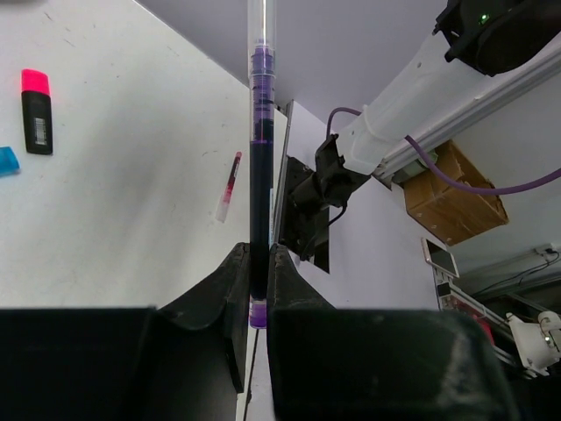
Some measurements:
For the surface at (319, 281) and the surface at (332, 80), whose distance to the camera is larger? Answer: The surface at (332, 80).
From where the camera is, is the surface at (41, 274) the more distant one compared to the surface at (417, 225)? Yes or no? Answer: no
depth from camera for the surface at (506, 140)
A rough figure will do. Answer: About 33 in.
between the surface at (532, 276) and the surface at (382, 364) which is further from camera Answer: The surface at (532, 276) is deeper.
